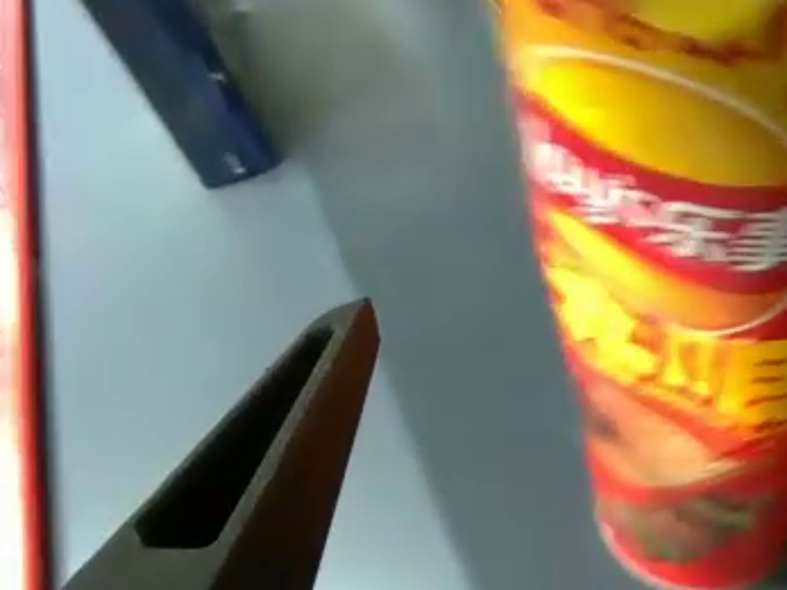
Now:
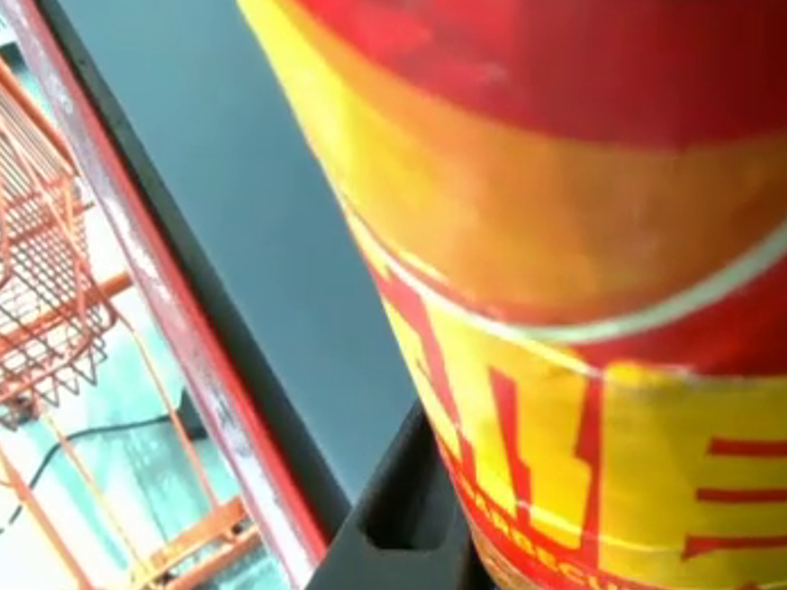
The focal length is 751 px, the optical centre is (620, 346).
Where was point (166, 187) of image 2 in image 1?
[61, 302]
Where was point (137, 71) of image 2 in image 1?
[81, 180]
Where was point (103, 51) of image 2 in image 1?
[64, 154]
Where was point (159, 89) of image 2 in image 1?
[91, 202]
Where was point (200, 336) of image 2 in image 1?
[29, 457]
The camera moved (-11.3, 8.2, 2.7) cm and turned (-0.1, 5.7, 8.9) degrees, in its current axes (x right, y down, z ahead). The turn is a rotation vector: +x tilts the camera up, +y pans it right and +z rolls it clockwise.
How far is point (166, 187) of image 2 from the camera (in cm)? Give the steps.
In image 1: (61, 302)
Lens distortion: too large to triangulate
Depth by eye: about 28.0 cm
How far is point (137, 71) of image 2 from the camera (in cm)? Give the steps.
In image 1: (81, 180)
Lens distortion: too large to triangulate
Depth by eye: about 32.6 cm
